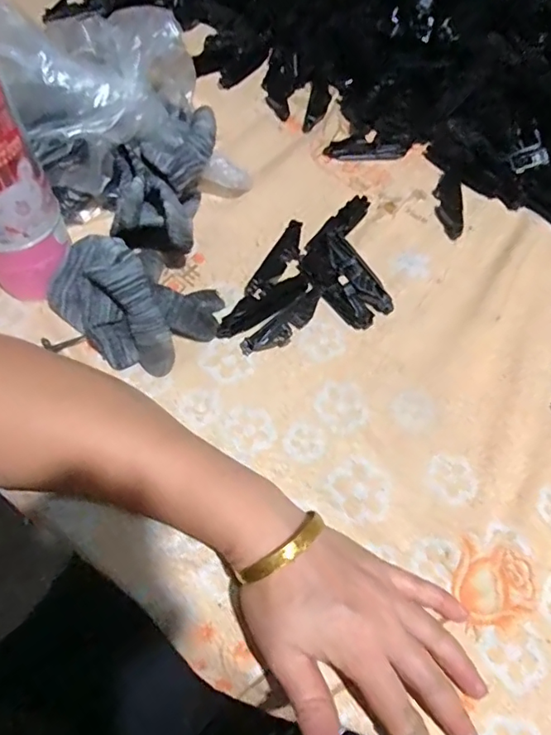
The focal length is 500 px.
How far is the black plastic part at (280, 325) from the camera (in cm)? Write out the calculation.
Edge pixels: (244, 354), (321, 292)
True size ≈ 7.4 cm
Size in the image = √((321 − 244)² + (354 − 292)²) = 99 px
Distance from the camera = focal length × true size ÷ size in the image = 500 × 7.4 ÷ 99 = 37.4 cm
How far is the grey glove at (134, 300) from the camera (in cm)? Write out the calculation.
Edge pixels: (66, 257), (211, 340)
True size ≈ 11.8 cm
Size in the image = √((211 − 66)² + (340 − 257)²) = 167 px
Distance from the camera = focal length × true size ÷ size in the image = 500 × 11.8 ÷ 167 = 35.3 cm
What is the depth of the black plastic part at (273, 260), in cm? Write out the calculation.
Edge pixels: (301, 223), (251, 296)
True size ≈ 7.1 cm
Size in the image = √((301 − 251)² + (296 − 223)²) = 88 px
Distance from the camera = focal length × true size ÷ size in the image = 500 × 7.1 ÷ 88 = 40.3 cm
